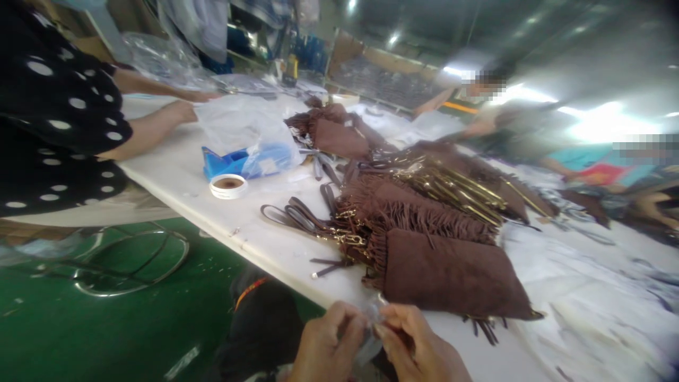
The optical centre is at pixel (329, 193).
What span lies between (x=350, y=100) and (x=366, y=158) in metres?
0.79

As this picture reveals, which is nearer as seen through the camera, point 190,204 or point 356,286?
point 356,286

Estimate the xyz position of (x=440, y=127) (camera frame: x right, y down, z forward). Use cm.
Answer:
(81.6, -64.3, 122.1)

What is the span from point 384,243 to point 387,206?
0.361 ft

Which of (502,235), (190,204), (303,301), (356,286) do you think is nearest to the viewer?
(356,286)

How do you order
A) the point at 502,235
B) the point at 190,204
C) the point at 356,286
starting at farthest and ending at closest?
the point at 502,235 > the point at 190,204 > the point at 356,286

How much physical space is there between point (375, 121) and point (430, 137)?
1.675ft

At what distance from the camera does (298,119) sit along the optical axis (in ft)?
2.04

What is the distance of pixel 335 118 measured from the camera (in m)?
0.65

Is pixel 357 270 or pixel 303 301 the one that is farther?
pixel 303 301

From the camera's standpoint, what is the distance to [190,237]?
1024mm

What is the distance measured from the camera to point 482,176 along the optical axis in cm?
81.3

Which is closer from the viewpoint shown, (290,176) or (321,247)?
(321,247)

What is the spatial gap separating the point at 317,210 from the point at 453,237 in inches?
12.32

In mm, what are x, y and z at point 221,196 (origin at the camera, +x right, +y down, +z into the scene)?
(-249, 9, 378)

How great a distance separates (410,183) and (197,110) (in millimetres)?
586

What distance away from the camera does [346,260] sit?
33.2 centimetres

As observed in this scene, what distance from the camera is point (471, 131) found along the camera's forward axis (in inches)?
50.72

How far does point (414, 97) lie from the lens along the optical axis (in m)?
1.98

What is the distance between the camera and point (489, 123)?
1340mm

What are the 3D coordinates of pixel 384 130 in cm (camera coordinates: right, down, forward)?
(31.2, -47.9, 95.3)

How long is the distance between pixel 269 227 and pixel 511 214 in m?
0.95

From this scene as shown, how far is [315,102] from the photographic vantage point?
1185mm
